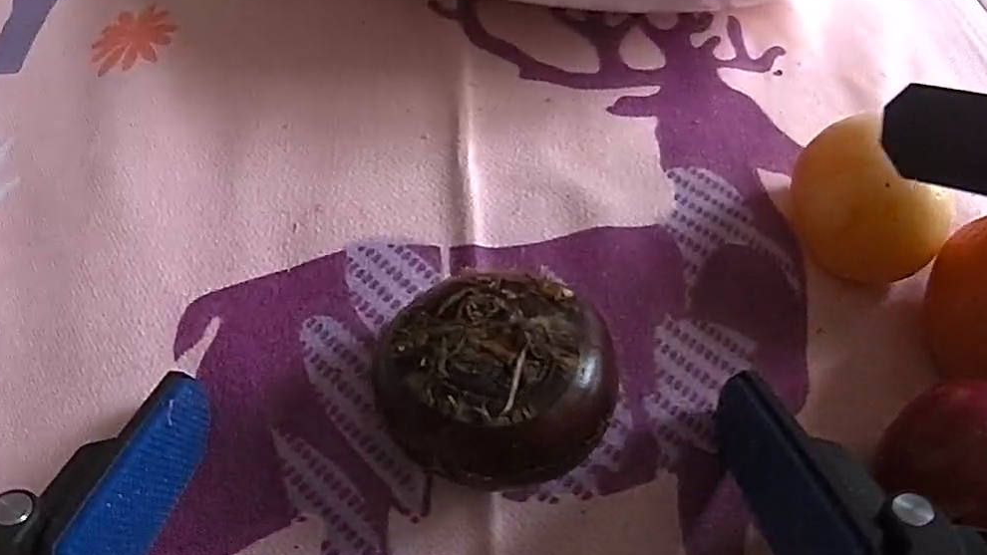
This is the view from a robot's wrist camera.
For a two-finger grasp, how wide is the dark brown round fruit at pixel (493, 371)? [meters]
0.040 meters.
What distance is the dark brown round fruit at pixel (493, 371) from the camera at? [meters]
0.092 meters.
